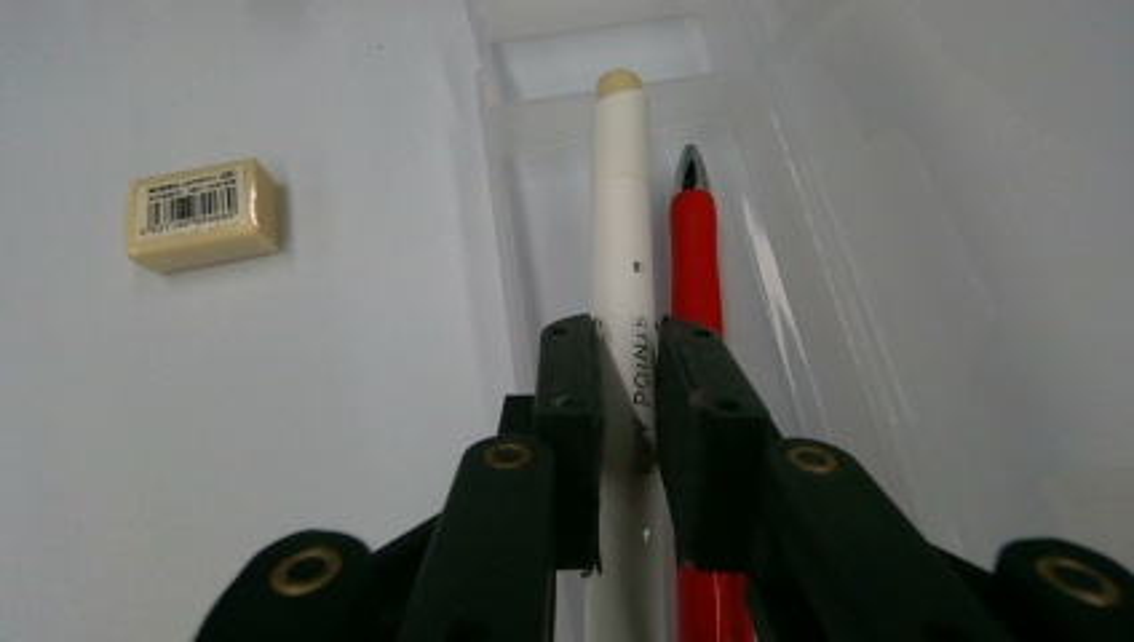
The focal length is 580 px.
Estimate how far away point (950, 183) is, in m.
0.156
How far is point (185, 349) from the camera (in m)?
0.147
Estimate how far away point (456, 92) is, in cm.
17.1
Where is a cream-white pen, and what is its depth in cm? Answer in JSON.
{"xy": [627, 605], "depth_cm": 8.1}
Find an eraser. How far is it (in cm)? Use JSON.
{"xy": [201, 215], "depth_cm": 14.5}
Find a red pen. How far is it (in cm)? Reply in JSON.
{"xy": [710, 592], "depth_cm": 9.3}
